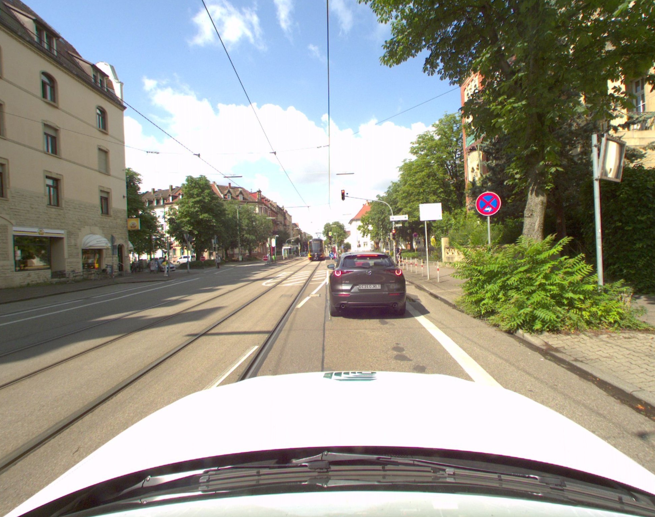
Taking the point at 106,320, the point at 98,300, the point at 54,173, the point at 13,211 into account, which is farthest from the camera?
the point at 54,173

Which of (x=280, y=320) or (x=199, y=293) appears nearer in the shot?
(x=280, y=320)

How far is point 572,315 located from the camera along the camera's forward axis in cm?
537

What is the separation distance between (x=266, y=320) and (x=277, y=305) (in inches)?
78.6

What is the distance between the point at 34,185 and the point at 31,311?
43.7 ft

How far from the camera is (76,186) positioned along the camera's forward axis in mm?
24829

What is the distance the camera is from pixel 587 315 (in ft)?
17.6

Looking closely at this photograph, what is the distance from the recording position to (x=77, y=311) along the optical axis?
37.1 feet

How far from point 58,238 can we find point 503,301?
27877 millimetres

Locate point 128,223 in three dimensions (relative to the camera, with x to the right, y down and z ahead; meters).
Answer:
(-17.90, -3.18, 30.45)

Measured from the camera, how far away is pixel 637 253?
7.54 m

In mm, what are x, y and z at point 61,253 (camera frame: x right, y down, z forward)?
(-18225, -356, 23522)

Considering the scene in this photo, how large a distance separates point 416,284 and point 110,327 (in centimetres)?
1130

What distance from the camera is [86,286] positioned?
68.3 ft

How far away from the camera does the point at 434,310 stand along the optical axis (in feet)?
26.5

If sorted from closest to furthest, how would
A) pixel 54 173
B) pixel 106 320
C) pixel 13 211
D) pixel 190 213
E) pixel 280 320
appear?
1. pixel 280 320
2. pixel 106 320
3. pixel 13 211
4. pixel 54 173
5. pixel 190 213

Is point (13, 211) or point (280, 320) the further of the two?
point (13, 211)

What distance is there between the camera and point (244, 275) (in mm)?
25449

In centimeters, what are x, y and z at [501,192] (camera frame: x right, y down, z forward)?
(661, -247, 1182)

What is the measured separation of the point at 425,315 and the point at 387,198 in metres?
38.8

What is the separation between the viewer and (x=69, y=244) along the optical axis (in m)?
24.0

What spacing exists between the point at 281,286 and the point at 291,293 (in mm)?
3083
